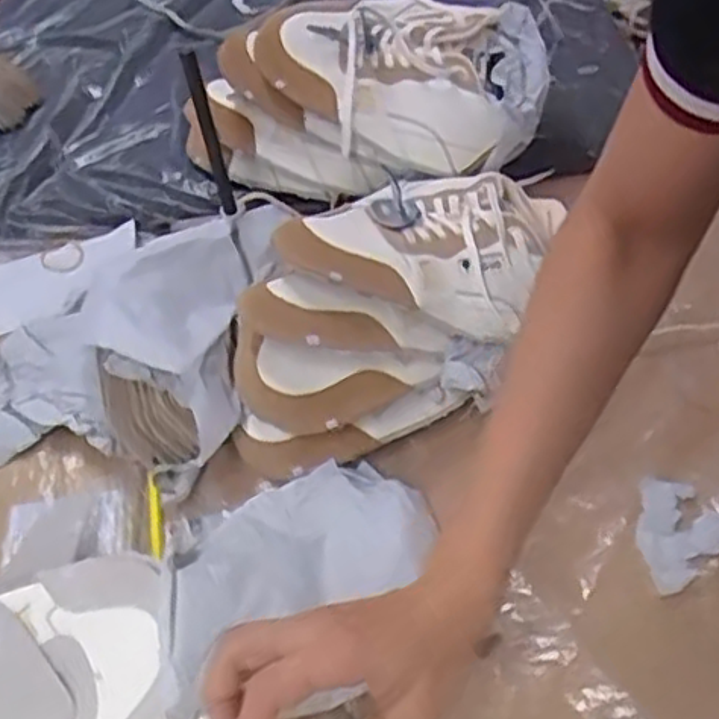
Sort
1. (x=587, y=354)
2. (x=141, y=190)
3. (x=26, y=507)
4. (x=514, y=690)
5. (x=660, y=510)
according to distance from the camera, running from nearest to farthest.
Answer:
(x=587, y=354)
(x=514, y=690)
(x=660, y=510)
(x=26, y=507)
(x=141, y=190)

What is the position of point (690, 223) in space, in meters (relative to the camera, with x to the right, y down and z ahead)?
(0.164, -0.067, 0.431)

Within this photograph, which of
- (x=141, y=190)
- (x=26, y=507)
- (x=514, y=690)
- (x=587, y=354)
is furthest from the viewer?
(x=141, y=190)

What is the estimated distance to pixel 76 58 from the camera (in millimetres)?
932

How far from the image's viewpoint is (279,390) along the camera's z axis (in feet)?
1.967

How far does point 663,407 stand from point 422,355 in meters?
0.177

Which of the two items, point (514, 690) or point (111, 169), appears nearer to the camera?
point (514, 690)

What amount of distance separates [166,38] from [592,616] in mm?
739

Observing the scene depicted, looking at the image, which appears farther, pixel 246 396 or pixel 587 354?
pixel 246 396

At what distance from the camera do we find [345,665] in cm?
38.7

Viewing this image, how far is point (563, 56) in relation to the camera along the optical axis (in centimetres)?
85.6

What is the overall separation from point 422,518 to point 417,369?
99 millimetres

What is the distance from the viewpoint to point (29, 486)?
643mm

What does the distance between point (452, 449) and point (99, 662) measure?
0.272 m

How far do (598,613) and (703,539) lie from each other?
0.086 m

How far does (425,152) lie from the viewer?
688 mm

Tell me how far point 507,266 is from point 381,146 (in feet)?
0.513

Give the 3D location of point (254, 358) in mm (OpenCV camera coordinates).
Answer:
(-75, -1, 619)

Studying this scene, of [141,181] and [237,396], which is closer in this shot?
[237,396]

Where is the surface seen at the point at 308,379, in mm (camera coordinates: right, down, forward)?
(-35, 14, 595)

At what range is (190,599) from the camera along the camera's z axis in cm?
50.6

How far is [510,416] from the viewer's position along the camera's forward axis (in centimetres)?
44.7

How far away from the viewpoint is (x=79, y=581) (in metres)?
0.545
